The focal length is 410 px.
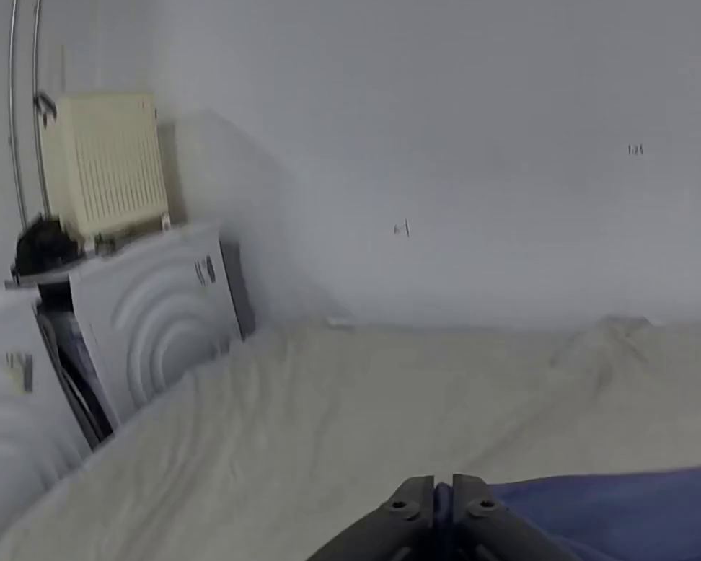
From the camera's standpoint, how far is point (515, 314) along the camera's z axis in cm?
107.6

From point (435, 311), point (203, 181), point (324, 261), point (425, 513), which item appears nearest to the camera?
point (425, 513)

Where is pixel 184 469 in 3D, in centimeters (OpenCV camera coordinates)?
(-30.8, 32.3, 65.1)

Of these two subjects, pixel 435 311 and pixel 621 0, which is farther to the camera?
pixel 435 311

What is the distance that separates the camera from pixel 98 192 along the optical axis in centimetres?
114.2

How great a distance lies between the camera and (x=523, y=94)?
0.903 meters

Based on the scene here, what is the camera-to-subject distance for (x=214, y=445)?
0.707m

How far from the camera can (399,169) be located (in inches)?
43.89

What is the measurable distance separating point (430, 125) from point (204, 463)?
3.117ft

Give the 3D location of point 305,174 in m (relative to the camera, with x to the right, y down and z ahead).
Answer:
(-0.147, -0.327, 1.259)

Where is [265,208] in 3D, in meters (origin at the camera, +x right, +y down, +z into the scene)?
(-0.292, -0.240, 1.368)

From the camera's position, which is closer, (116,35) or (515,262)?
(515,262)

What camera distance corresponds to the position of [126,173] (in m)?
1.233

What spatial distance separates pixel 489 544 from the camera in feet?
0.231

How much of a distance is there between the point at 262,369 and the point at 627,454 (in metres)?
0.802

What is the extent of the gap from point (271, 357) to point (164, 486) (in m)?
0.466

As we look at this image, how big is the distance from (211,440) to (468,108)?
0.970m

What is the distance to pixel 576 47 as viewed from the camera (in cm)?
80.2

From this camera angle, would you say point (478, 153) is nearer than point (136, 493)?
No

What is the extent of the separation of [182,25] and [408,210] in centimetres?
114.9

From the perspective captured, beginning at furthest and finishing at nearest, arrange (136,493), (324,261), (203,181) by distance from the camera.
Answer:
(203,181)
(324,261)
(136,493)

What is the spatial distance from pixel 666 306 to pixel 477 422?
2.246 feet

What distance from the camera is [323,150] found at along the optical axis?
1.206m
